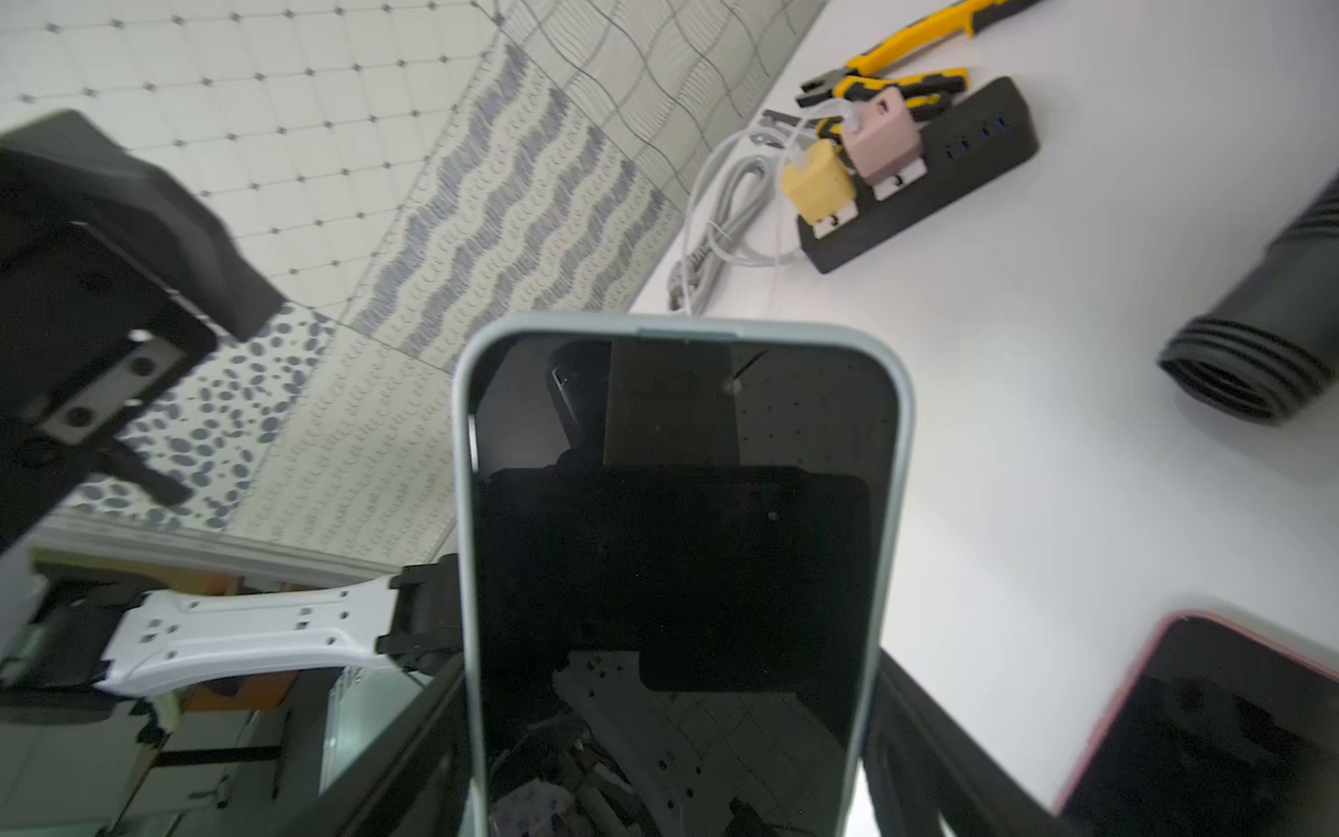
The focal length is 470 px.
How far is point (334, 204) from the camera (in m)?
0.50
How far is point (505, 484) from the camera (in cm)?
7.9
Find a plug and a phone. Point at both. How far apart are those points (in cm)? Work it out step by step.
Plug: at (816, 178), depth: about 34.8 cm
Phone: at (681, 463), depth: about 8.1 cm
Gap across the image: about 20.1 cm
Depth gap = 34.8 - 8.1 = 26.7 cm
Straight-line distance = sqrt(gap across the image^2 + depth gap^2) = sqrt(20.1^2 + 26.7^2) = 33.4 cm
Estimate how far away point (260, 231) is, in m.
0.48
